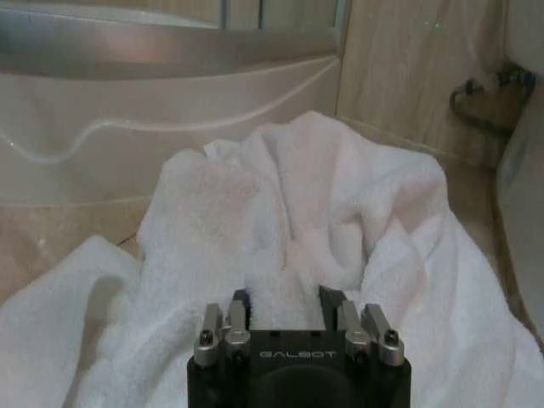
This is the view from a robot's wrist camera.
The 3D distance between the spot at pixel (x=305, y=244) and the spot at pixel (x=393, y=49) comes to 64.6 centimeters.
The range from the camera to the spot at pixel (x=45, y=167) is 37.1 centimeters.
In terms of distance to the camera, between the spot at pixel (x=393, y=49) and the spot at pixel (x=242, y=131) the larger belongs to the spot at pixel (x=393, y=49).
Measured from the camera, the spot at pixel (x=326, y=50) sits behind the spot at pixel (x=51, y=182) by 35.5 centimeters.
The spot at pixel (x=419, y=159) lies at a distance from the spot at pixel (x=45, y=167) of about 48.5 centimeters.
